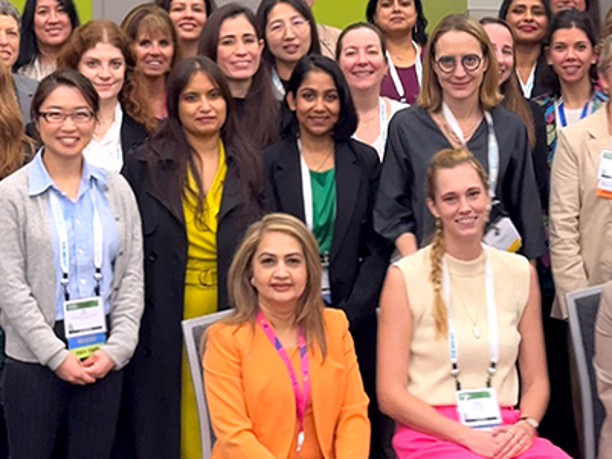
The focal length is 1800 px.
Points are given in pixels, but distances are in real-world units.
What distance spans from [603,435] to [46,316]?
4.13 feet

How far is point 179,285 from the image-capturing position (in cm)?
428

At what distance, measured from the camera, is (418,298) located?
12.9 ft

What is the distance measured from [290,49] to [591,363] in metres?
1.31

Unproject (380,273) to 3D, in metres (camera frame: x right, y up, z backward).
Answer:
(0.18, -0.11, -4.34)

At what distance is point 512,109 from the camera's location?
4579 millimetres

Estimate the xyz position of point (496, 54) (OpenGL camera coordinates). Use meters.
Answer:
(0.50, 0.46, -4.72)

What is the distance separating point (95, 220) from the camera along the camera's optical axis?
4.12 meters

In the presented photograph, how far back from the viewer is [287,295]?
150 inches

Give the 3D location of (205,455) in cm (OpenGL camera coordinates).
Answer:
(-21, -48, -387)

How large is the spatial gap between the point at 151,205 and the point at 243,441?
73 cm

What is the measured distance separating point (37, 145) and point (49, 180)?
257mm

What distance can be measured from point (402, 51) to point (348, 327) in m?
1.47

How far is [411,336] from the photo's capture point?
395 centimetres

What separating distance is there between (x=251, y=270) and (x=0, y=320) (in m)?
0.69

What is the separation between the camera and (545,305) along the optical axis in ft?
15.0

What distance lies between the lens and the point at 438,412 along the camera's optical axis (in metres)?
3.91

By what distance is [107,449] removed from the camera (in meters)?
4.16
